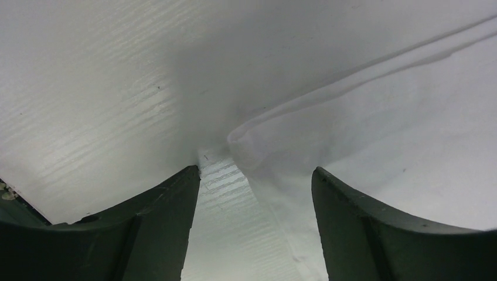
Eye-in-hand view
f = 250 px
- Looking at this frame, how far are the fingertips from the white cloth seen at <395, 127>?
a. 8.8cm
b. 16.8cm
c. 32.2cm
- a.
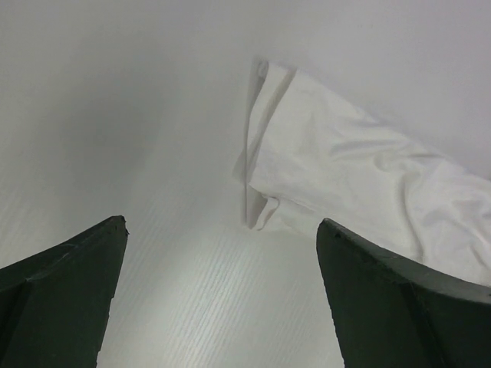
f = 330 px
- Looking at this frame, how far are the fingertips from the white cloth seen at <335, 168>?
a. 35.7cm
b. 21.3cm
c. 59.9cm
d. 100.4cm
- b.
